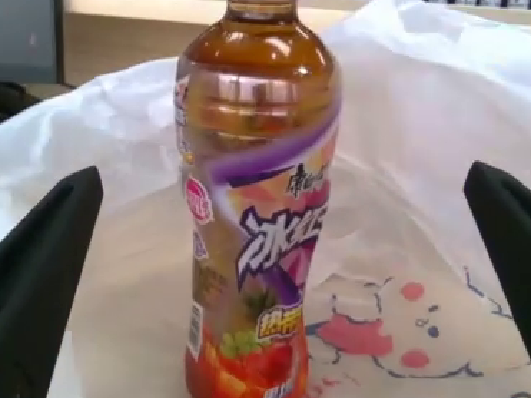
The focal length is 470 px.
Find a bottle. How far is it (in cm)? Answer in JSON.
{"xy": [256, 78], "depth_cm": 16.0}
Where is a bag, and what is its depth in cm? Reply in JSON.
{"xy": [470, 90], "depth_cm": 21.1}
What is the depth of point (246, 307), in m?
0.202
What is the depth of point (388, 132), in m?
0.248
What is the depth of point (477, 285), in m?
0.281
